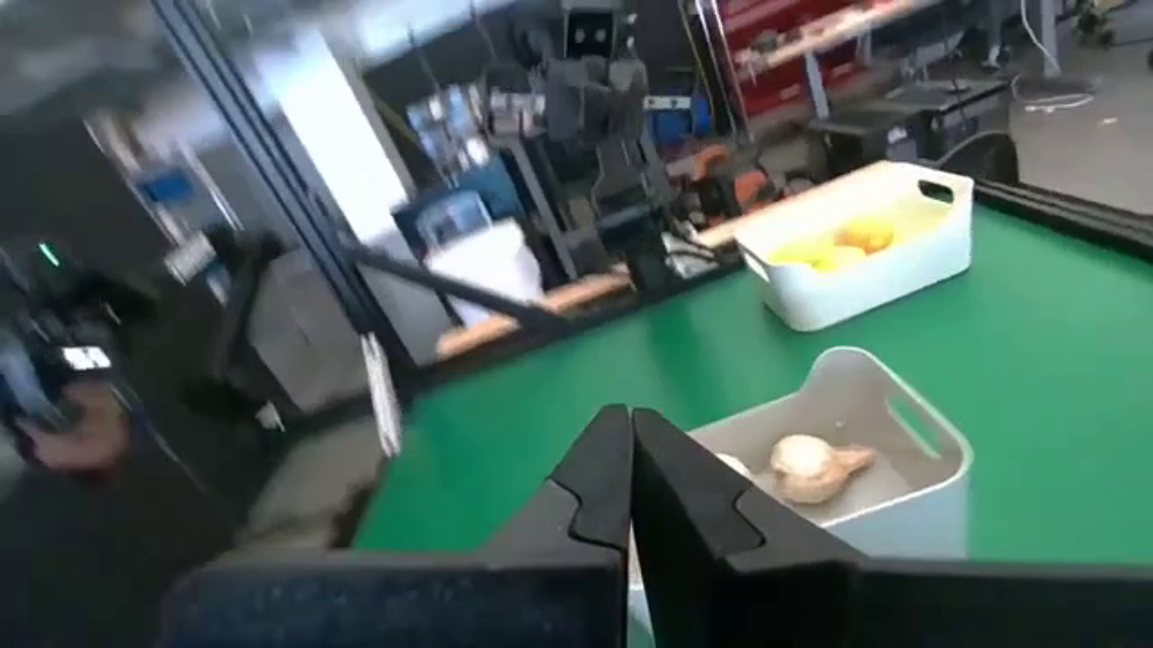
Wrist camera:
At its longest, the garlic bulb located at <815, 467> measures roughly 5.8 cm.
A grasp on the garlic bulb located at <815, 467> requires a jaw opening of about 3.8 cm.
The garlic bulb located at <815, 467> lies at roughly 36.7 cm from the camera.
